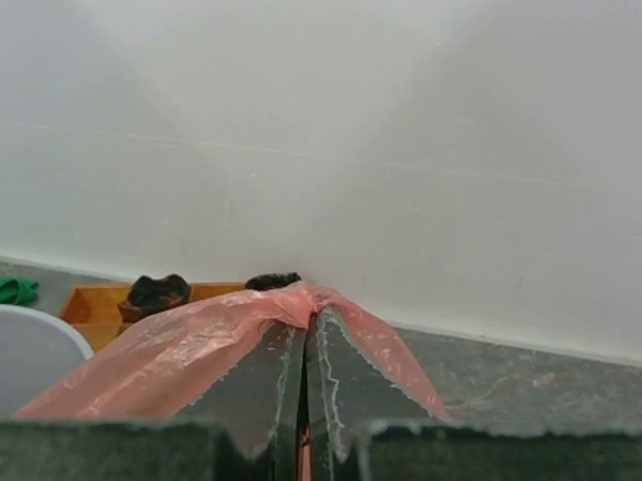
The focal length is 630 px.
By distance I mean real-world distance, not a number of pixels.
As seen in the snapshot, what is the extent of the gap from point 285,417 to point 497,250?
78.6cm

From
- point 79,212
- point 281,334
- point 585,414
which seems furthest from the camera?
point 79,212

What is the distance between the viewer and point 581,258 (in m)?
0.804

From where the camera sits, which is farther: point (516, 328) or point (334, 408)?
point (516, 328)

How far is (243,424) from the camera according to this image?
0.075 meters

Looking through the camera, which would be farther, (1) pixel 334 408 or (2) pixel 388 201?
(2) pixel 388 201

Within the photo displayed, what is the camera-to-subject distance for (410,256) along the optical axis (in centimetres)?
86.5

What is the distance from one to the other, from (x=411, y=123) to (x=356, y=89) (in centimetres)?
7.9

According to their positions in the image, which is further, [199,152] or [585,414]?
[199,152]

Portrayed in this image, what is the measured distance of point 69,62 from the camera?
84.3 cm

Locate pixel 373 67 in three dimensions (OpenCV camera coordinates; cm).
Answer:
(6.2, -20.4, 74.8)

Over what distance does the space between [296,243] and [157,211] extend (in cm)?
21.4

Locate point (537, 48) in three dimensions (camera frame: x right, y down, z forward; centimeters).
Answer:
(23.8, -21.1, 69.4)

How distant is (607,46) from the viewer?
2.212ft

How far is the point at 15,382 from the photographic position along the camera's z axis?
0.511m

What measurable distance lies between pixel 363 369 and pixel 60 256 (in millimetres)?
1025

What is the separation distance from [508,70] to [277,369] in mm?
686

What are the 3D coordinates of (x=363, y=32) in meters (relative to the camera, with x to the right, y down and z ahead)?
(0.049, -0.241, 0.731)

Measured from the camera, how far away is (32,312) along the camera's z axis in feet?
1.627

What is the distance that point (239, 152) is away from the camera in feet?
2.787

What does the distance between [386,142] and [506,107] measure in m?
0.149

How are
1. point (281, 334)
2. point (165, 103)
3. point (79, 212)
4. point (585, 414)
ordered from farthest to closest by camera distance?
point (79, 212), point (165, 103), point (585, 414), point (281, 334)

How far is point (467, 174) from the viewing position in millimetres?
787
